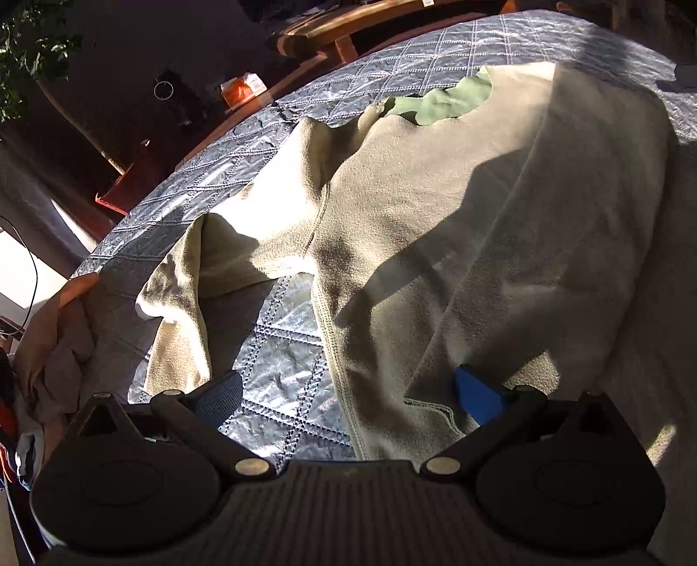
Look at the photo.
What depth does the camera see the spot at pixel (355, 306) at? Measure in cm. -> Around 18.7 centimeters.
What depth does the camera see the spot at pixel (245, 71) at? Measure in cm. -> About 89.2 centimeters from the camera.
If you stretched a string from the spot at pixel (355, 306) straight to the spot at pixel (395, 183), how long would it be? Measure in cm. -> Roughly 10.1 centimeters in a straight line.
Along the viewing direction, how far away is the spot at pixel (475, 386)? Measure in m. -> About 0.117 meters from the camera.
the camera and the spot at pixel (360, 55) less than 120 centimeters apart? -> Yes
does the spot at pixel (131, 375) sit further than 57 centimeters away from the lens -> No
